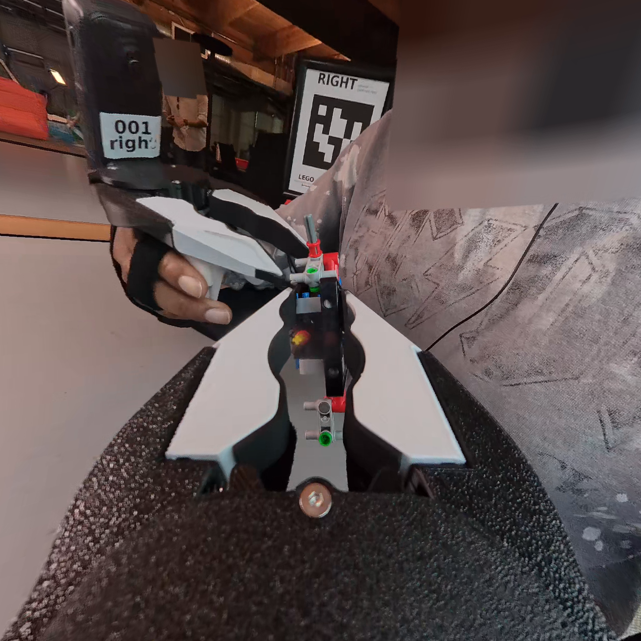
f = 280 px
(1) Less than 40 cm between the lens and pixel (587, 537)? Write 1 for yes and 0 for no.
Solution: 1
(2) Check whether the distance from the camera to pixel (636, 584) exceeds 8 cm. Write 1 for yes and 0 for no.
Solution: 1
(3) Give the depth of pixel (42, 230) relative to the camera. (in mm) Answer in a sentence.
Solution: Along the camera's viewing axis, pixel (42, 230) is 476 mm out.
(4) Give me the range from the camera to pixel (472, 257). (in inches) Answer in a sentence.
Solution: The distance between the lens and pixel (472, 257) is 8.1 in.
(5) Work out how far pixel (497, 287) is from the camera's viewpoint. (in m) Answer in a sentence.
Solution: The depth of pixel (497, 287) is 0.193 m.
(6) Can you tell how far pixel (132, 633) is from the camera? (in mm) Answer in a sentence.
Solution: Looking through the camera, pixel (132, 633) is about 37 mm away.
